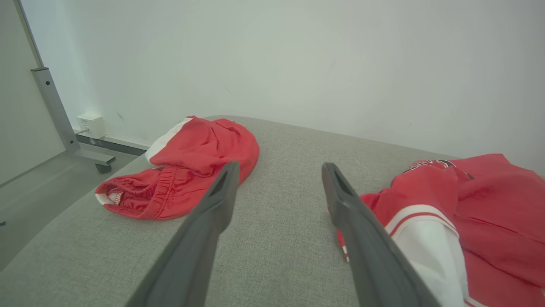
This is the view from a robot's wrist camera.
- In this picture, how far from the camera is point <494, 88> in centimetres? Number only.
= 52
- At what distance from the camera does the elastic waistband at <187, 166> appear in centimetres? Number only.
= 26
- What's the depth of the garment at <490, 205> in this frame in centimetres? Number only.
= 24
